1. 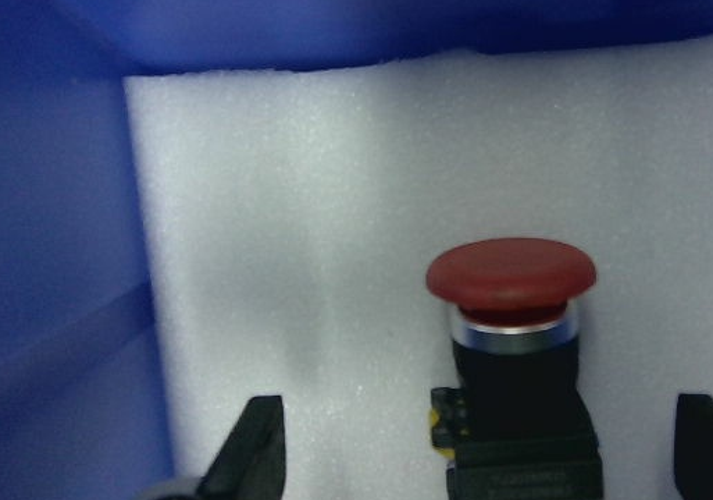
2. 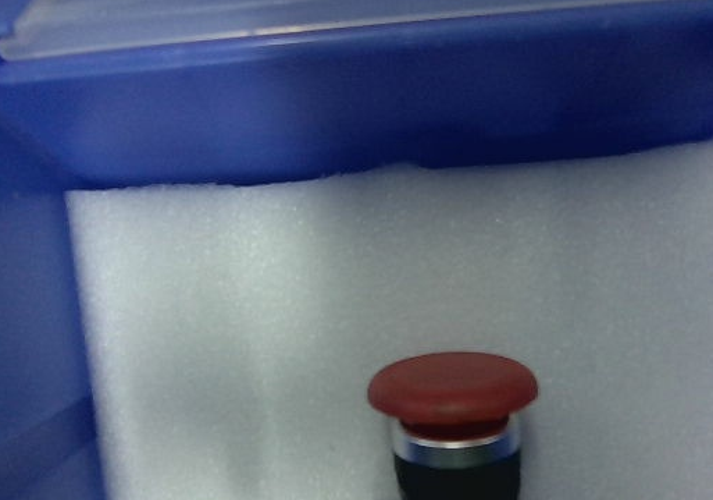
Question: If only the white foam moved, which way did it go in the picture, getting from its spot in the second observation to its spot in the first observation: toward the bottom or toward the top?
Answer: toward the top

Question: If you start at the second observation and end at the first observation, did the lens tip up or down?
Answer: down

